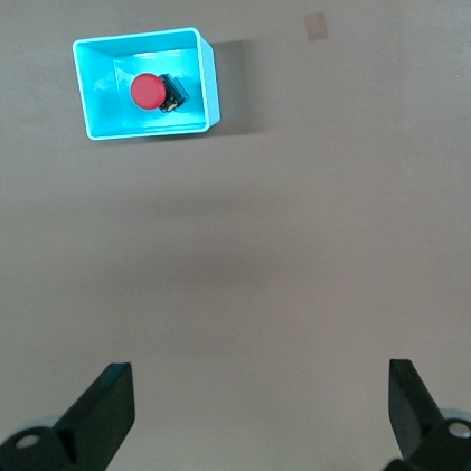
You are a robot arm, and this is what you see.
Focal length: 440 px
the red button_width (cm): 4
